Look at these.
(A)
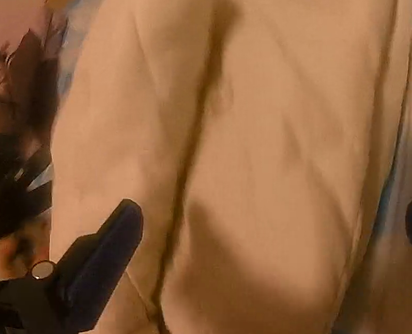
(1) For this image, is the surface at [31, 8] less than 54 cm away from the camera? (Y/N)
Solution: N
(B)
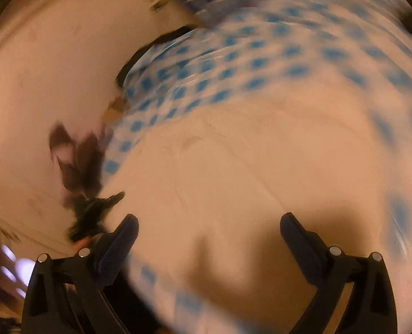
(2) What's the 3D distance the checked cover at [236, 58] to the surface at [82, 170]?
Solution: 69.4 cm
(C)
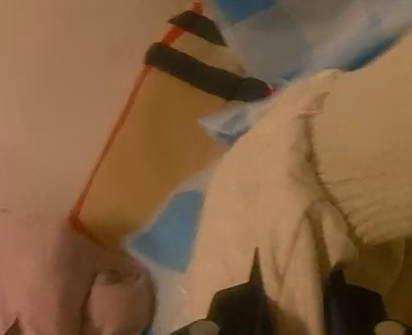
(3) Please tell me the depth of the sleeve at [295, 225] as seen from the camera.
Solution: 10.0 cm
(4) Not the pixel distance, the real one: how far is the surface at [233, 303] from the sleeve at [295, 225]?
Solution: 2.8 cm
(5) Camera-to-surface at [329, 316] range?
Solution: 8.5 cm
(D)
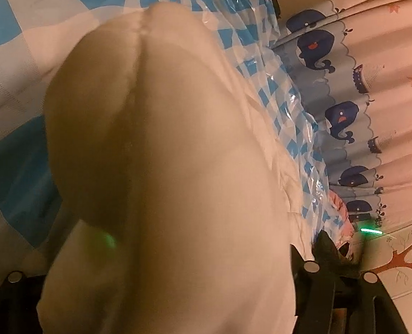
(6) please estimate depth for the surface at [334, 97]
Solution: 101.4 cm
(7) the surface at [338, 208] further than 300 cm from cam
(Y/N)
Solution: N
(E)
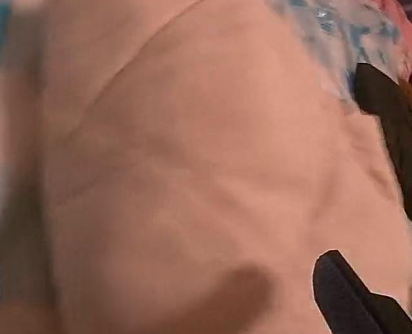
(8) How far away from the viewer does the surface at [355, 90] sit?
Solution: 85.4 cm
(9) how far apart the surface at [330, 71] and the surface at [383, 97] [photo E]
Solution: 19.0 cm
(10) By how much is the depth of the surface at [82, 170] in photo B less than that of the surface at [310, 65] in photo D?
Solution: 41.2 cm
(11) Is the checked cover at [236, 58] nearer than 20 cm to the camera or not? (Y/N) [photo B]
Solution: N
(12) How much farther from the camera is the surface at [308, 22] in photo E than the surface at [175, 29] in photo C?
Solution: 30.4 cm
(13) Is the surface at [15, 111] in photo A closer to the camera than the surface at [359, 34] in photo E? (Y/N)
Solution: Y
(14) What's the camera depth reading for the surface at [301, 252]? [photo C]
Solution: 9.7 cm
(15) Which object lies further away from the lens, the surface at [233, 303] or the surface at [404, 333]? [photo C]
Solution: The surface at [233, 303]
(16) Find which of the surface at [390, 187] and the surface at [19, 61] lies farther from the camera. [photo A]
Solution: The surface at [19, 61]
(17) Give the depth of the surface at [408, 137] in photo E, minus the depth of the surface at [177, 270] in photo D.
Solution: 81.8 cm
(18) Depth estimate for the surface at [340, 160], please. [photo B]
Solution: 17.2 cm
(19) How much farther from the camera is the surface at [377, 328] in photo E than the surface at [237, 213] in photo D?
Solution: 3.1 cm
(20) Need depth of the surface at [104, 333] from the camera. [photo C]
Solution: 24.3 cm
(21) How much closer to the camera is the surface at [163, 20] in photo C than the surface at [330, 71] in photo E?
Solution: 31.3 cm
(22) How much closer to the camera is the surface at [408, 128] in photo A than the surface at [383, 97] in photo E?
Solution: 71.6 cm
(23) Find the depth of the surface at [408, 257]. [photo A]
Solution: 13.5 cm
